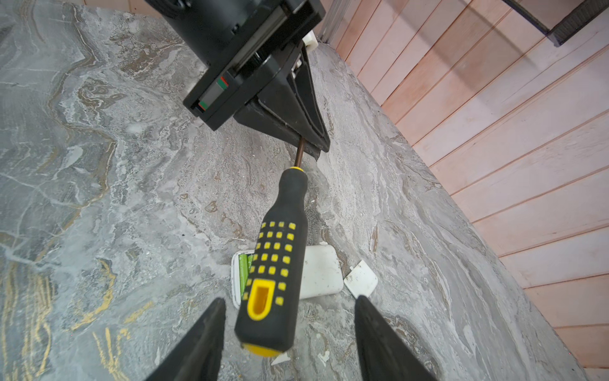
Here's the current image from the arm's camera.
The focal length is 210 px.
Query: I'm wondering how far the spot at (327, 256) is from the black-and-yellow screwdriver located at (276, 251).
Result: The spot at (327, 256) lies at a distance from the black-and-yellow screwdriver located at (276, 251) of about 18.5 centimeters.
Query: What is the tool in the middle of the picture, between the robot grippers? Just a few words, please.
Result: a screwdriver
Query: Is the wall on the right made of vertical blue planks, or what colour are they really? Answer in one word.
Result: Pink
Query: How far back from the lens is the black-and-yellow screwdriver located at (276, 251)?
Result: From the viewpoint of this photo, the black-and-yellow screwdriver located at (276, 251) is 10.1 centimeters away.
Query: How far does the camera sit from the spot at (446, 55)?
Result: The depth of the spot at (446, 55) is 46.7 centimeters.
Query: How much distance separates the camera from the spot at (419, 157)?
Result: In camera coordinates, the spot at (419, 157) has a depth of 51.8 centimeters.
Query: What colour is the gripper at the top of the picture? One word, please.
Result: Black
